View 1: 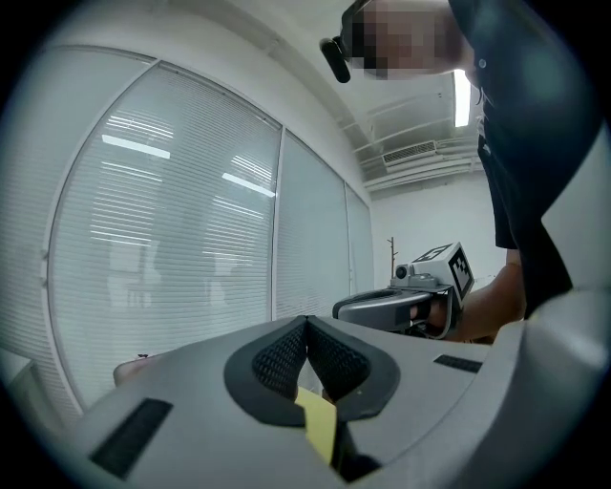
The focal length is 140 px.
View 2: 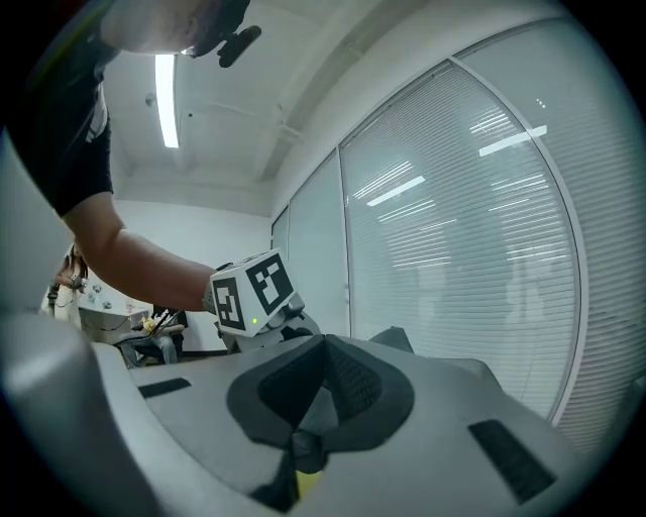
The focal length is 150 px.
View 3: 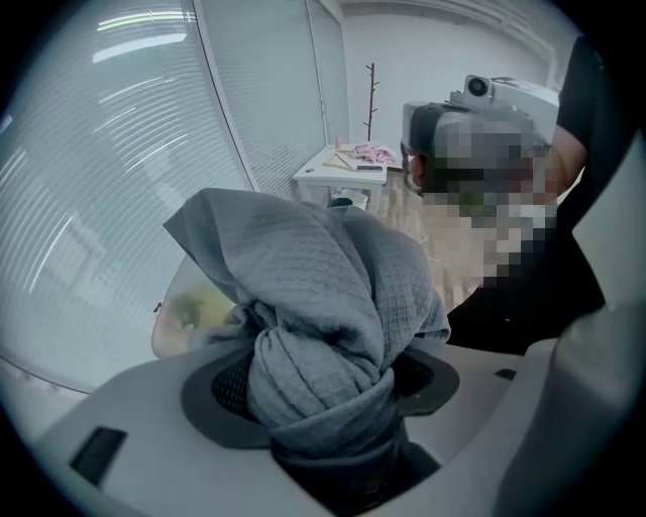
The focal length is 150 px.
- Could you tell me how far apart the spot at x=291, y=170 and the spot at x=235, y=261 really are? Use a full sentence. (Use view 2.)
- Taking depth into account, the spot at x=291, y=170 and the spot at x=235, y=261 are 68.3 inches apart.
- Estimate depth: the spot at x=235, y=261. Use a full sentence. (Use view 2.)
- From where the picture was taken, the spot at x=235, y=261 is about 93.4 inches away.
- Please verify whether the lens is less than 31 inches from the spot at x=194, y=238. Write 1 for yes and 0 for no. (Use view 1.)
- 1
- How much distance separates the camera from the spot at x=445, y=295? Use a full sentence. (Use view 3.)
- Looking through the camera, the spot at x=445, y=295 is about 40.8 inches away.
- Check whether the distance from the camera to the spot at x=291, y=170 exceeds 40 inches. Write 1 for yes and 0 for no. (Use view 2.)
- 1
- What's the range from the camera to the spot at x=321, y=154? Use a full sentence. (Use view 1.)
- From where the picture was taken, the spot at x=321, y=154 is about 54.8 inches away.
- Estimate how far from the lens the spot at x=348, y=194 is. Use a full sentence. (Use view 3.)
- The distance between the lens and the spot at x=348, y=194 is 65.7 inches.
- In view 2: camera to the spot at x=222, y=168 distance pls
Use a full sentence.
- The camera is separated from the spot at x=222, y=168 by 97.6 inches.
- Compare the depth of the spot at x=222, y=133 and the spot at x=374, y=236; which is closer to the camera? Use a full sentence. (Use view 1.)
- Of the spot at x=222, y=133 and the spot at x=374, y=236, the camera is closer to the spot at x=222, y=133.
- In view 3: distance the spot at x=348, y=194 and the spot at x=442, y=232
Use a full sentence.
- Between the spot at x=348, y=194 and the spot at x=442, y=232, the distance is 45.7 inches.
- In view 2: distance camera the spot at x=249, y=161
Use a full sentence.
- The z-distance from the camera to the spot at x=249, y=161 is 97.1 inches.
